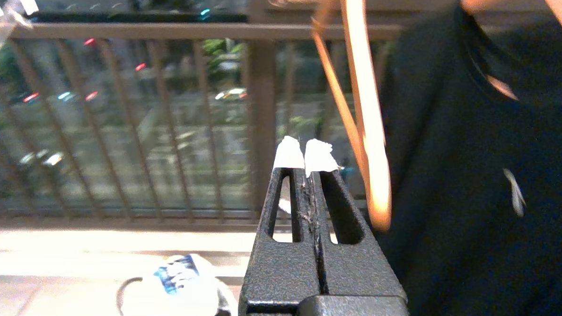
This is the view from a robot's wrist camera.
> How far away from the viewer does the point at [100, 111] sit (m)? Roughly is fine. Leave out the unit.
1.0
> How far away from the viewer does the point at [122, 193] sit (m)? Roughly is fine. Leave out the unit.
1.2
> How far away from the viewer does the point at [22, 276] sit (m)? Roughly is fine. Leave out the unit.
1.4
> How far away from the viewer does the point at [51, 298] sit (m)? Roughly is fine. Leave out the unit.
1.4
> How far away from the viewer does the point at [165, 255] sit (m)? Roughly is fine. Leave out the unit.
1.3
